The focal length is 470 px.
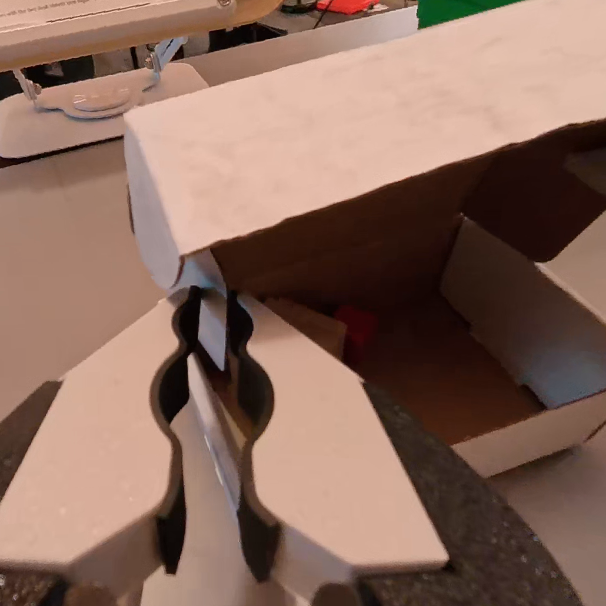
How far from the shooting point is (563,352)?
0.22 metres

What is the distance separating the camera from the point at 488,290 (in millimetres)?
249

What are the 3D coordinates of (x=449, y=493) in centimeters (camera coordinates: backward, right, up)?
(-7.7, 2.2, -3.1)

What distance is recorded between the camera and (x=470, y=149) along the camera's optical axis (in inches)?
4.47

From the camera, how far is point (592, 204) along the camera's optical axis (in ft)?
0.64

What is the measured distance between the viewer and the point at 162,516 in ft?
0.21

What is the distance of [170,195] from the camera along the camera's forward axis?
0.10m

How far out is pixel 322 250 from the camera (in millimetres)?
205

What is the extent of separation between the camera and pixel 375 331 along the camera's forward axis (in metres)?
0.26

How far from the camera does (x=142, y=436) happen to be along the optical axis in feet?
0.26
